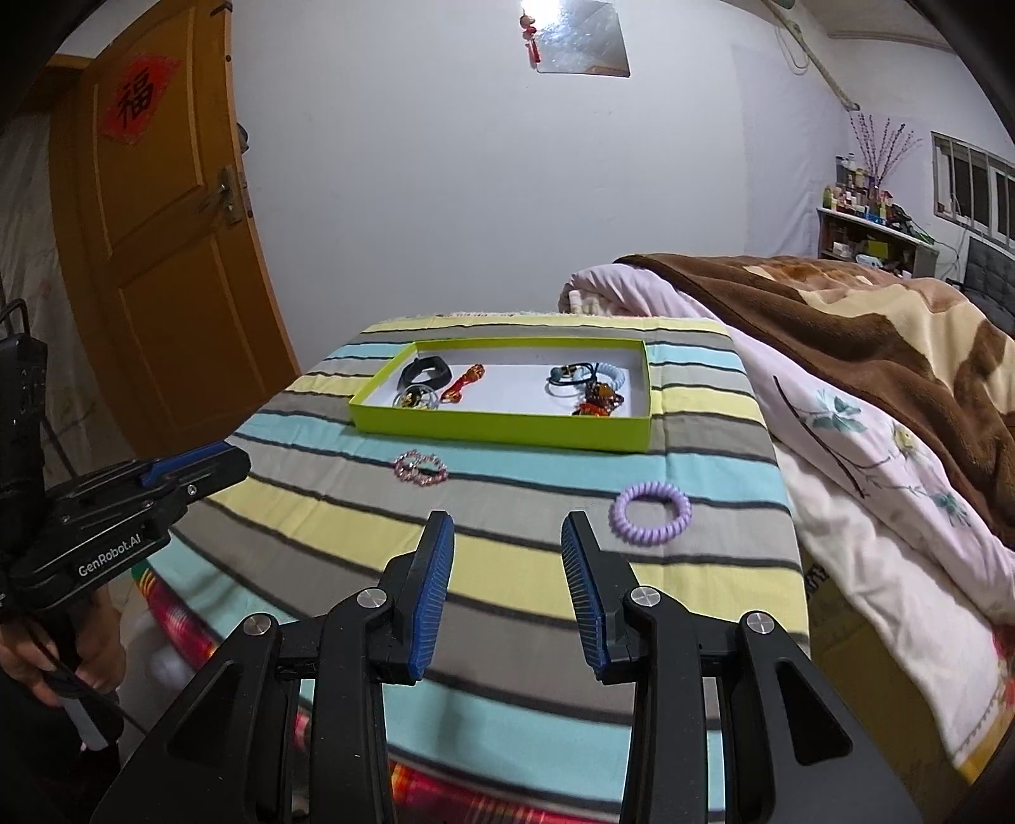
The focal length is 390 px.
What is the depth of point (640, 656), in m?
0.064
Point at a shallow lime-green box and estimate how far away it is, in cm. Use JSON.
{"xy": [509, 385], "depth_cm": 41.1}
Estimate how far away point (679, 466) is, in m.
0.275
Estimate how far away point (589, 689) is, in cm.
15.8
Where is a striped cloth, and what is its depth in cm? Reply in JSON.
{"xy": [509, 716], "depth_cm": 15.1}
